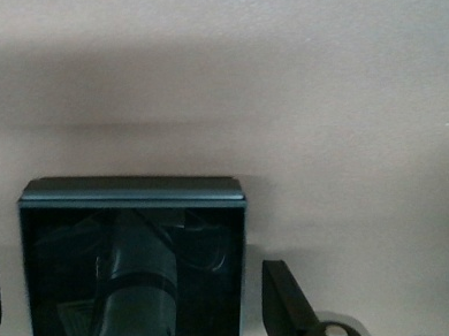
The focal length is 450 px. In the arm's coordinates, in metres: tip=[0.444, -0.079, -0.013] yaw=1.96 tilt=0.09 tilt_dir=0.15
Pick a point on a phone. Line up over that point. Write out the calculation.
Phone: pixel (132, 267)
Spot straight below the gripper: (131, 270)
Gap right in the image ≈ 0.003 m
Gap up in the image ≈ 0.014 m
Image right, in the arm's axes = (cos(yaw), sin(yaw)) = (cos(1.96), sin(1.96)) = (-0.379, 0.925)
Image up, in the arm's axes = (-sin(yaw), cos(yaw)) = (-0.925, -0.379)
Move = gap right × image right + gap up × image up = 0.003 × (-0.379, 0.925) + 0.014 × (-0.925, -0.379) = (-0.014, -0.003) m
Goal = tip + move = (0.444, -0.079) + (-0.014, -0.003) = (0.430, -0.082) m
Length of the move = √((-0.014)² + (-0.003)²) = 0.014 m
Lined up before the move (within 0.02 m)? 0.014 < 0.02, so yes
